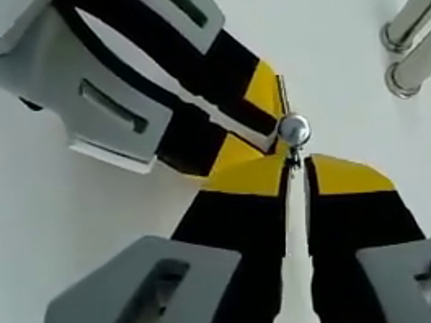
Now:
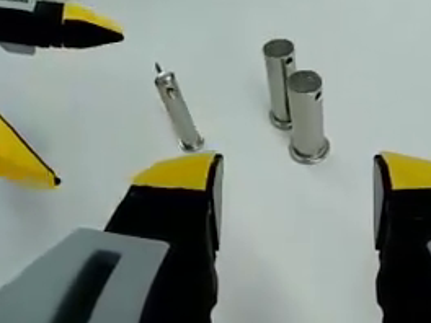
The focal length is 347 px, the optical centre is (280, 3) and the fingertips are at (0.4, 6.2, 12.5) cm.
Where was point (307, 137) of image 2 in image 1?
[412, 73]
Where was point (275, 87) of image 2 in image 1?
[408, 11]
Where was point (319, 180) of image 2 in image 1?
[398, 116]
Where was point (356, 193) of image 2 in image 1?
[418, 146]
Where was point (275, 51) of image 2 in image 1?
out of view
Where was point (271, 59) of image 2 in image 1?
out of view
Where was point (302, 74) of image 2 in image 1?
out of view
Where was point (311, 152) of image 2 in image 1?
[403, 86]
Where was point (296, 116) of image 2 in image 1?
[418, 50]
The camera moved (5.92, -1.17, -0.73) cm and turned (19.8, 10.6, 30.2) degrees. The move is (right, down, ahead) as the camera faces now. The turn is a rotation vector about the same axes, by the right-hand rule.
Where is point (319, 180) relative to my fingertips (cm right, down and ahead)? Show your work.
Same point in image 1: (398, 116)
Lens distortion: too large to triangulate
Depth by eye ≈ 19.5 cm
Right of the camera ≈ 2.4 cm
Down from the camera ≈ 11.0 cm
From the fingertips = (right, down, depth) - fingertips = (2.4, 11.0, 19.5) - (0.4, 6.2, 12.5) = (2.0, 4.8, 7.0) cm
Between the fingers? no
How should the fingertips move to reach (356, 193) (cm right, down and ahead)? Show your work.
Same point in image 1: (418, 146)
Lens distortion: too large to triangulate
Depth by eye ≈ 18.3 cm
Right of the camera ≈ 4.6 cm
Down from the camera ≈ 11.4 cm
From the fingertips = (right, down, depth) - fingertips = (4.6, 11.4, 18.3) - (0.4, 6.2, 12.5) = (4.2, 5.2, 5.8) cm
Between the fingers? no
